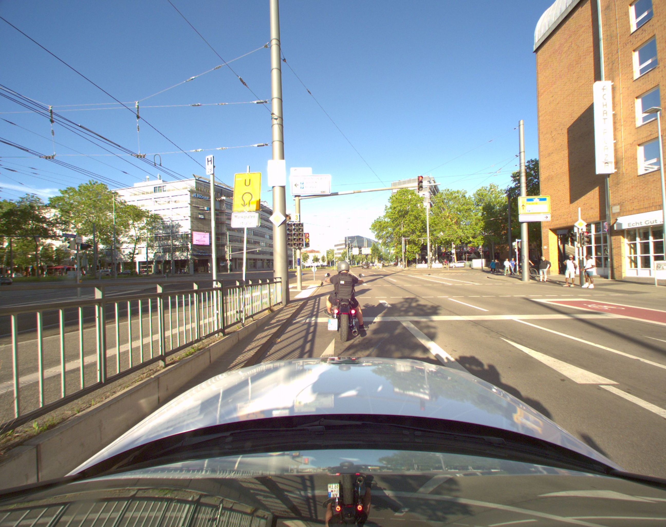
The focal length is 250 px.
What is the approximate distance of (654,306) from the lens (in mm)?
8000

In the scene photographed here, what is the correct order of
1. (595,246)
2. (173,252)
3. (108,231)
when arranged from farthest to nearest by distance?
(173,252)
(108,231)
(595,246)

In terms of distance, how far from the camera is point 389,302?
9.74 meters

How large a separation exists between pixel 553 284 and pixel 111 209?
69.2 meters

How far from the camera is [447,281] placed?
1953cm

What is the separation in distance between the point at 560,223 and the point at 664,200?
21.1 ft

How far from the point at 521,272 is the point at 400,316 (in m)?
19.4

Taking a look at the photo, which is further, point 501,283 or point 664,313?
point 501,283

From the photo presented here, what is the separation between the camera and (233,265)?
256ft

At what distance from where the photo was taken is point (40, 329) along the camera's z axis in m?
1.74

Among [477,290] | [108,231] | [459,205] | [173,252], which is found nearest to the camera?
[477,290]

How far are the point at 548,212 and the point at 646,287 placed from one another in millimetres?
7570

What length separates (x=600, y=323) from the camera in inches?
237

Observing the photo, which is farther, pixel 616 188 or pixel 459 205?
pixel 459 205

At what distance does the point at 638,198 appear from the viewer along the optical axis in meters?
14.5

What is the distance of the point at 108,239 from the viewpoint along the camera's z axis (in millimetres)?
48967

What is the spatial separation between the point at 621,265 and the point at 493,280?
22.6ft

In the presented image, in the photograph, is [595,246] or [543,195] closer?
[595,246]

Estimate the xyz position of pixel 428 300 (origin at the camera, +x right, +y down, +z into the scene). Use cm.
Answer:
(368, 153, 1006)

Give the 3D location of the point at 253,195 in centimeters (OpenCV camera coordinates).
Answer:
(-186, -143, 548)

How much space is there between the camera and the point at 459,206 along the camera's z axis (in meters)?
58.8

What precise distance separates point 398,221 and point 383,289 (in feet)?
165

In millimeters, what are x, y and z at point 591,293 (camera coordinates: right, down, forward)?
(11669, 1421, 11470)
